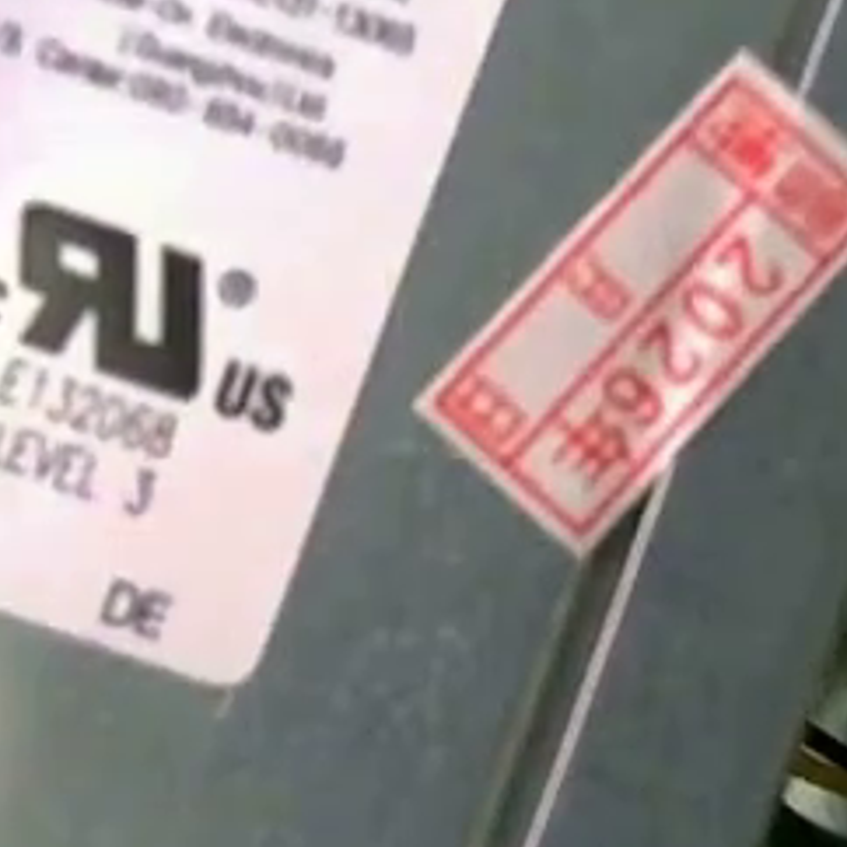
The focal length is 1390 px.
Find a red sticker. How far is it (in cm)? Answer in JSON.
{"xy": [659, 295], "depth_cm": 4.2}
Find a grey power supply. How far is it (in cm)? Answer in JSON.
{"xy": [103, 831], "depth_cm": 4.1}
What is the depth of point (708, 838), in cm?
4.2
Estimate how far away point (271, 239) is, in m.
0.042
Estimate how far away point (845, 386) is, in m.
0.042
